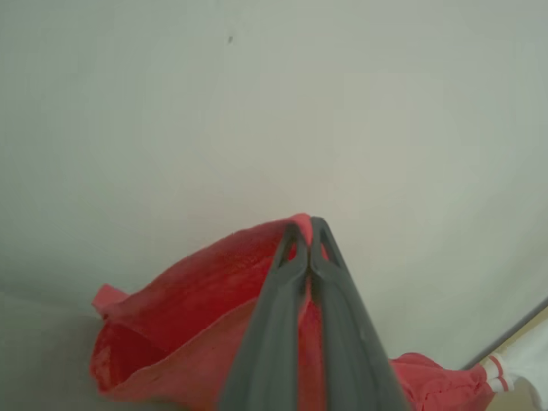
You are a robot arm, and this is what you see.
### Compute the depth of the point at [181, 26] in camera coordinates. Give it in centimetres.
Maybe 27.5 cm.

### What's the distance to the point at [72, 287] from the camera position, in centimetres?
Roughly 36.2 cm.

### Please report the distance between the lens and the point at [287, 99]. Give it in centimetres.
The camera is 33.5 cm from the point at [287, 99].

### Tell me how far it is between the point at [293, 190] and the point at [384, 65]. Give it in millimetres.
About 201 mm.

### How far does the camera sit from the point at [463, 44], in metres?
0.364 m or so.

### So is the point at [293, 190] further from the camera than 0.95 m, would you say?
no

